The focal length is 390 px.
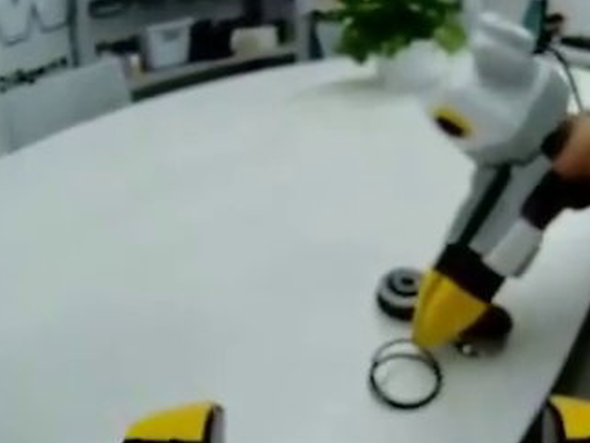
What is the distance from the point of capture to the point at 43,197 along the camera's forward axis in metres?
0.555

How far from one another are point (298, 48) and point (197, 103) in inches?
58.70

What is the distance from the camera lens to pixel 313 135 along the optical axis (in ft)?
2.100

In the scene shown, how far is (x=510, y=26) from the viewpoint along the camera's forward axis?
0.172 m

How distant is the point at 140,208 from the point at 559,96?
1.484ft

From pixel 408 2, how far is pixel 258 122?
444 millimetres

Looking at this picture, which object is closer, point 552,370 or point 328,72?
point 552,370

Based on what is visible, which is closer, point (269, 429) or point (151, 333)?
point (269, 429)

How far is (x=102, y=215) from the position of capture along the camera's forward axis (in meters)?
0.465

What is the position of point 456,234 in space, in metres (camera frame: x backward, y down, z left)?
(-0.244, 0.009, -0.107)

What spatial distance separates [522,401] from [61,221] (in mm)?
547

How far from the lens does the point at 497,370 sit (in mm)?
212

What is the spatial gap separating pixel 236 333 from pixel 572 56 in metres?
3.455

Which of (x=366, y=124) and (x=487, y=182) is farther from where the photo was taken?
(x=366, y=124)

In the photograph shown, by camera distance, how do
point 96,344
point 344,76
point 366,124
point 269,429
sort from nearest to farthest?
point 269,429 → point 96,344 → point 366,124 → point 344,76

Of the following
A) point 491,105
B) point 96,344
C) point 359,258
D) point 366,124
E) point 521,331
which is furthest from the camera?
point 366,124

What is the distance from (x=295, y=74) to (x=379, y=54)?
0.396 meters

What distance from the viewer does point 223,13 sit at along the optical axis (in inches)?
103.38

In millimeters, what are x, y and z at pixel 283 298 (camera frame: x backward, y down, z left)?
(-300, 59, 9)

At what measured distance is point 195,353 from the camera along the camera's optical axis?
0.260 m

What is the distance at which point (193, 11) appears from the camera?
249.1cm

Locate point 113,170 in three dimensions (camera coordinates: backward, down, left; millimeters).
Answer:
(-608, -85, 312)

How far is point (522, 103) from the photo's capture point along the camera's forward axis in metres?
0.176
